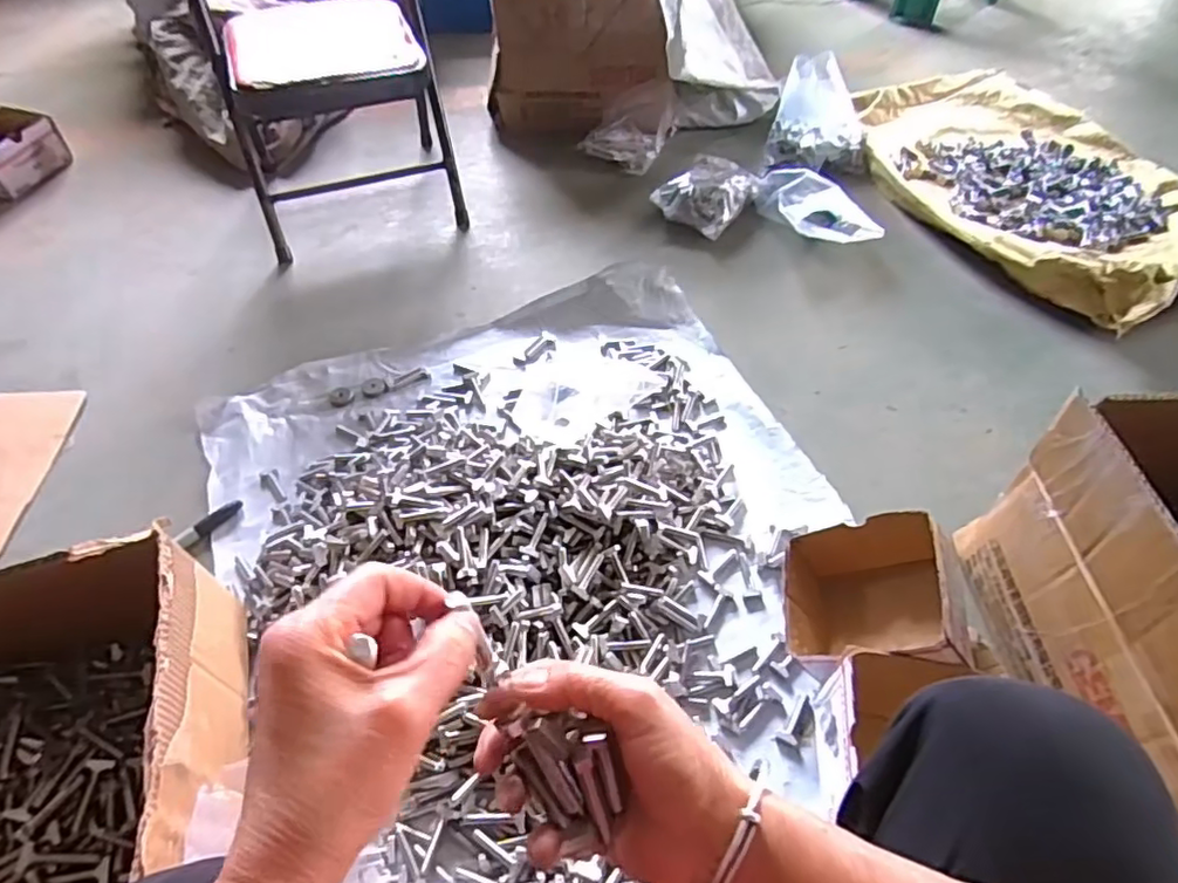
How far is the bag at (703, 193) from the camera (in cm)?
118.0
